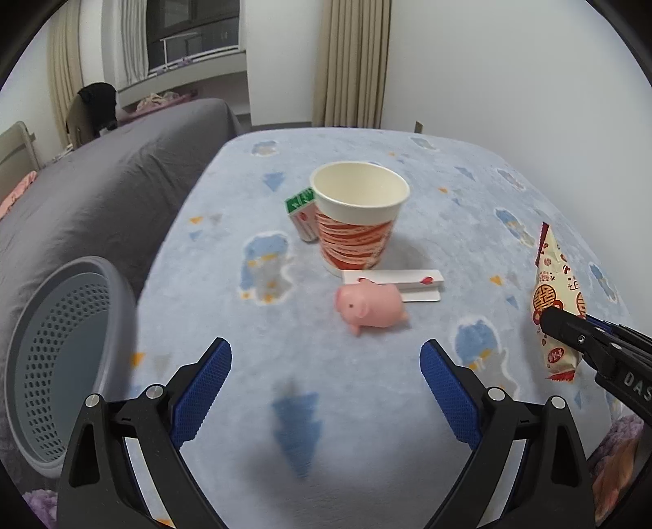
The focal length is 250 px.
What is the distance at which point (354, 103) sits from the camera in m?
1.575

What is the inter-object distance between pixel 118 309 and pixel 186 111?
3.122 ft

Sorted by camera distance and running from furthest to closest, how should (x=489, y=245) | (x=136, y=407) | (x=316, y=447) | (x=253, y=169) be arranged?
(x=253, y=169) > (x=489, y=245) > (x=316, y=447) > (x=136, y=407)

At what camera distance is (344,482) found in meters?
0.110

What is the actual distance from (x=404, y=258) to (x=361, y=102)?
1.860 m

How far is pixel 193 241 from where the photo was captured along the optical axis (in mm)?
241

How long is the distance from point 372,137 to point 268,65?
169.0 cm

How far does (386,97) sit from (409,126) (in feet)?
1.618

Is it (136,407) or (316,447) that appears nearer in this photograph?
(136,407)

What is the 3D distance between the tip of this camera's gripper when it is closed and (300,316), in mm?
61

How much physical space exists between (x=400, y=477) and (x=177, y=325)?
19.8cm

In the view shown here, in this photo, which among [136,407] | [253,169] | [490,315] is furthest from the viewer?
[253,169]

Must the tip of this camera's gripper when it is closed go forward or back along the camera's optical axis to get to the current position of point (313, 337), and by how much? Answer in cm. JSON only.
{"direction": "forward", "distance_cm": 4.7}

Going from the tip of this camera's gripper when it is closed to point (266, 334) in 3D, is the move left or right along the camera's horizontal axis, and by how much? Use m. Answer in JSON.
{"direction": "left", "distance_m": 0.044}

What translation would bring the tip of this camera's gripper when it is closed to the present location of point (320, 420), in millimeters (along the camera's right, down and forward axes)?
(-4, 57, 6)

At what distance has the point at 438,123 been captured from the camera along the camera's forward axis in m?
0.955

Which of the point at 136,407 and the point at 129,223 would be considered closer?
the point at 136,407

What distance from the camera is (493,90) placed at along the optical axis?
540 mm

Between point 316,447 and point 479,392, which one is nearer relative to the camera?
point 479,392

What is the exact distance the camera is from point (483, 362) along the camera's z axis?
6.35 inches

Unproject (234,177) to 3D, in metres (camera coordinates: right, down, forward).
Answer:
(-0.137, -0.143, 0.338)

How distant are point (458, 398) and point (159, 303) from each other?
228 mm

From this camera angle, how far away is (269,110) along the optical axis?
170.2 centimetres

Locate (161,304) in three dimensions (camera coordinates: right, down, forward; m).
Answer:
(-0.148, 0.028, 0.187)

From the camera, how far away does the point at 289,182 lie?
1.064 feet

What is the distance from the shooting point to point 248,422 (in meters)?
0.132

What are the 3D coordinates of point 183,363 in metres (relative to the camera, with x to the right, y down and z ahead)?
(-0.105, 0.067, 0.154)
